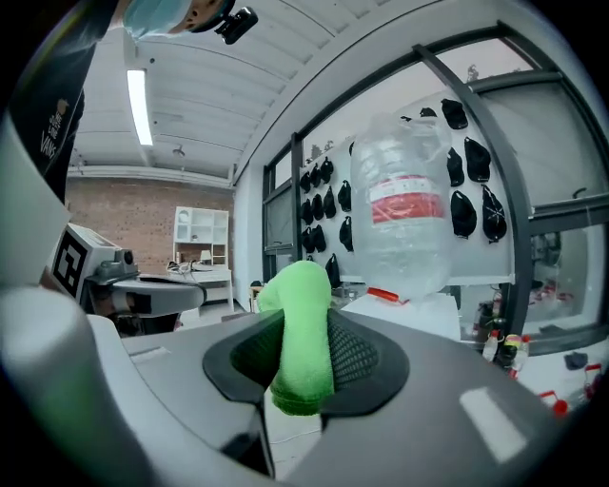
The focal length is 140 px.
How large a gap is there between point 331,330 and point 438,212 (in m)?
0.338

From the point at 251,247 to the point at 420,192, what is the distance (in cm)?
220.6

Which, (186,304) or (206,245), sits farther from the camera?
(206,245)

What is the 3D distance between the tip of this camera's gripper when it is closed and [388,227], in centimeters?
27.7

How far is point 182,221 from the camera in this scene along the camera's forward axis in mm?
2134

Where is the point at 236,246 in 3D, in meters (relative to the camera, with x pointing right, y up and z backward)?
(-1.358, -0.142, -2.628)

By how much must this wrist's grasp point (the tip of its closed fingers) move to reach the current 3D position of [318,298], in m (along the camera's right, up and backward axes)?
(0.016, 0.012, 0.011)

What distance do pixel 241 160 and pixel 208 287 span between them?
8.668 ft

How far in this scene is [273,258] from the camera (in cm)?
224.0

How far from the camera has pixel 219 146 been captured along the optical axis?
2.031 metres

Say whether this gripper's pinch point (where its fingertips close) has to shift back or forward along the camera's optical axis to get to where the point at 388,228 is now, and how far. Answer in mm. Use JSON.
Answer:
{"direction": "forward", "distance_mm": 185}

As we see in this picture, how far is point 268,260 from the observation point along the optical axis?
228.2 centimetres

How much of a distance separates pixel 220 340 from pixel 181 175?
3392 millimetres

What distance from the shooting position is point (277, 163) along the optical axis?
88.43 inches

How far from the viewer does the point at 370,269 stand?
0.347 meters

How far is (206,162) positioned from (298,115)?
2.178m

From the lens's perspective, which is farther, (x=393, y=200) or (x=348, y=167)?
(x=348, y=167)

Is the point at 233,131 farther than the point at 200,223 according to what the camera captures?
No

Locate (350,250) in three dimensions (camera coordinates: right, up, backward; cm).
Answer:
(35.1, -8.7, -109.0)

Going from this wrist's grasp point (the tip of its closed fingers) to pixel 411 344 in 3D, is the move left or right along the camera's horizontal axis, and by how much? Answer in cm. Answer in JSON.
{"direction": "right", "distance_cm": 5.4}

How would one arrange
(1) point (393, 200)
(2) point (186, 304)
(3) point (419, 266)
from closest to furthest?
(2) point (186, 304) < (3) point (419, 266) < (1) point (393, 200)

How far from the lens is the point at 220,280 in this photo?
2.183 m

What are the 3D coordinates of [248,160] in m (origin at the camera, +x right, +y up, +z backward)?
(-1.014, 1.410, -2.251)

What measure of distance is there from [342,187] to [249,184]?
5.676 ft

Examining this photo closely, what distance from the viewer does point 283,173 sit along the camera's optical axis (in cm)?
206.9

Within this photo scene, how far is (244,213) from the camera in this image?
2302 mm

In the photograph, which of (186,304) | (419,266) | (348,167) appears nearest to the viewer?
(186,304)
